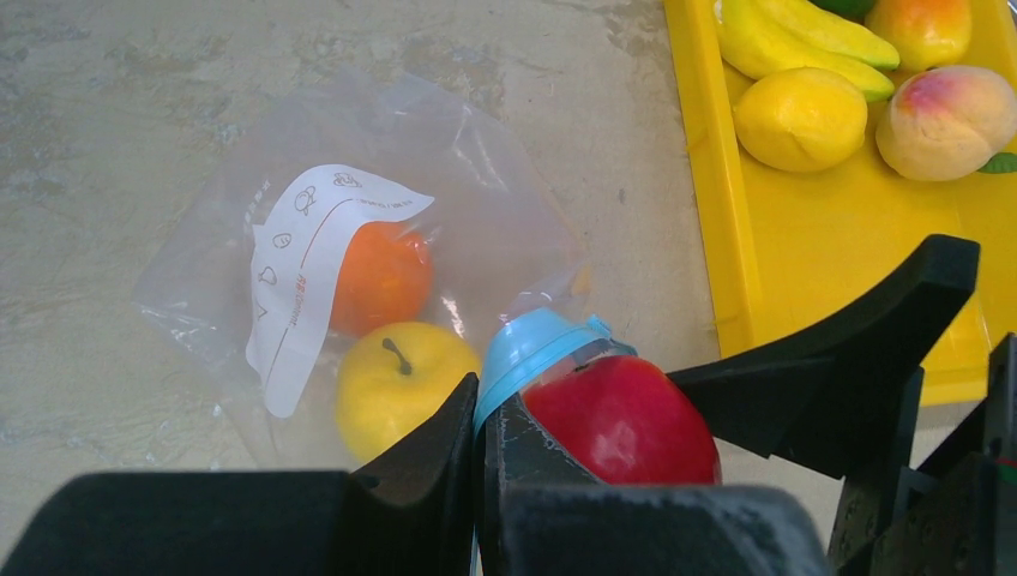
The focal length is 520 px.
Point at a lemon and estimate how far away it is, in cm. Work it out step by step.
Pixel: (799, 111)
Opposite edges: (800, 69), (800, 172)
Span in pixels = 172 − 69 = 103 px
Real span ≈ 6.7 cm
Distance = focal length × real span / span in pixels = 520 × 6.7 / 103 = 33.8 cm
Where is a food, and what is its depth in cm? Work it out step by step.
Pixel: (408, 363)
Opposite edges: (337, 424), (453, 332)
Span in pixels = √((453 − 337)² + (424 − 332)²) = 148 px
Real span ≈ 7.0 cm
Distance = focal length × real span / span in pixels = 520 × 7.0 / 148 = 24.6 cm
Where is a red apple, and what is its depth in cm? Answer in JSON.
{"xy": [612, 408], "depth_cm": 15.5}
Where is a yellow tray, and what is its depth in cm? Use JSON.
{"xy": [810, 234], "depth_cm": 37.7}
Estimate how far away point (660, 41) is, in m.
0.392
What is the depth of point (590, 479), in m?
0.075
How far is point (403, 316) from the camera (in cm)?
27.6
